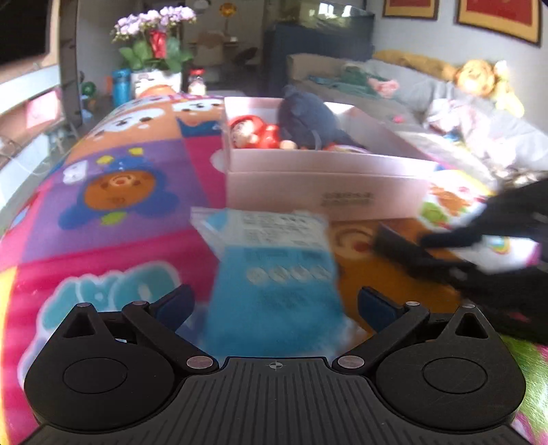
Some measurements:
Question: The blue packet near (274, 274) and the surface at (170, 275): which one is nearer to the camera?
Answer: the blue packet near (274, 274)

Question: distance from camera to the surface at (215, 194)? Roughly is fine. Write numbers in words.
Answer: ten inches

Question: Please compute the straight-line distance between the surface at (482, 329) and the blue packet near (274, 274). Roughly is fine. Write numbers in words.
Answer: four inches

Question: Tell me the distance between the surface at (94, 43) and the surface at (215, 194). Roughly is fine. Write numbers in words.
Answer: one hundred thirty-eight inches

